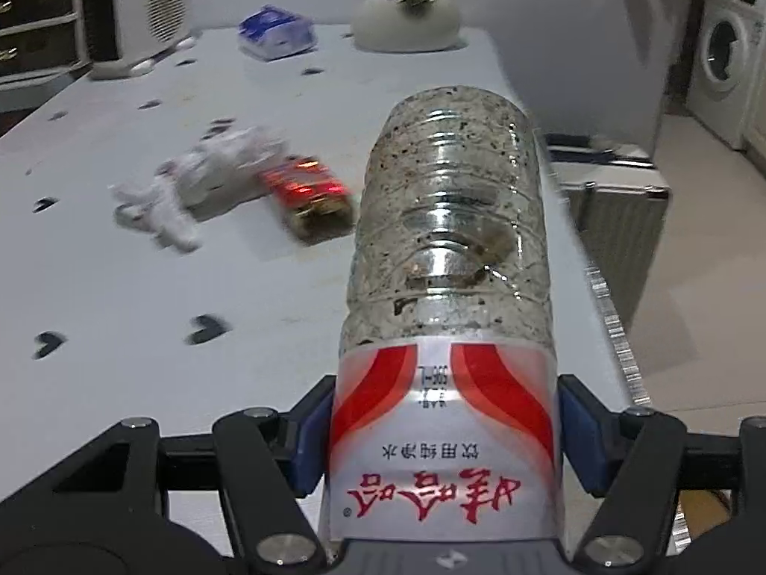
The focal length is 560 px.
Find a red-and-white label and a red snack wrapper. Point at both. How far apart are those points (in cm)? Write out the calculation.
Red-and-white label: pixel (444, 430), depth ~ 10.8 cm
Red snack wrapper: pixel (310, 195), depth ~ 41.0 cm
Gap in the image plane ~ 13.2 cm
Depth gap = 41.0 - 10.8 = 30.2 cm
Straight-line distance = sqrt(gap in the image plane**2 + depth gap**2) = sqrt(13.2**2 + 30.2**2) = 33.0 cm
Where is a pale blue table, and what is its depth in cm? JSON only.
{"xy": [4, 273], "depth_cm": 34.5}
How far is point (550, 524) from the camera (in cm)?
10.7
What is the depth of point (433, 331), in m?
0.122
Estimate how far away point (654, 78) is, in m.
1.075
